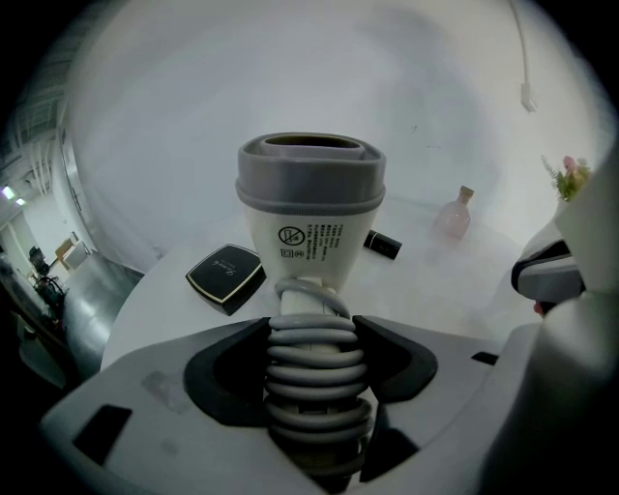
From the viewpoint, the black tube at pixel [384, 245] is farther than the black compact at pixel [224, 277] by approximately six centimetres.
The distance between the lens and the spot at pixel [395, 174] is thirty-five centimetres.
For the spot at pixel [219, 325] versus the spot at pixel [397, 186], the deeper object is the spot at pixel [397, 186].
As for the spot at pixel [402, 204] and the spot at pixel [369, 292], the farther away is the spot at pixel [402, 204].
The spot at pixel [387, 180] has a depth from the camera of thirty-seven centimetres.
